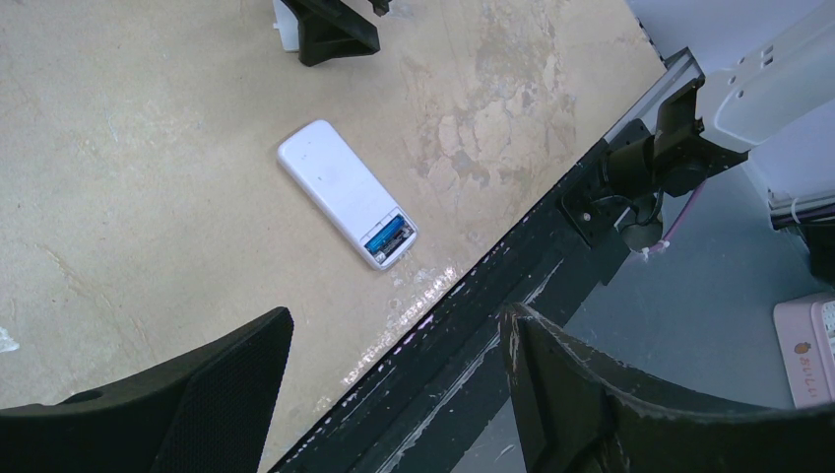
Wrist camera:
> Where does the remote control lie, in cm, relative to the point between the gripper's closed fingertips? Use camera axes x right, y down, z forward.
(-5.8, -6.4, 20.6)
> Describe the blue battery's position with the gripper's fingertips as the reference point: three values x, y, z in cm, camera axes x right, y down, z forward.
(-2.4, -2.9, 22.1)
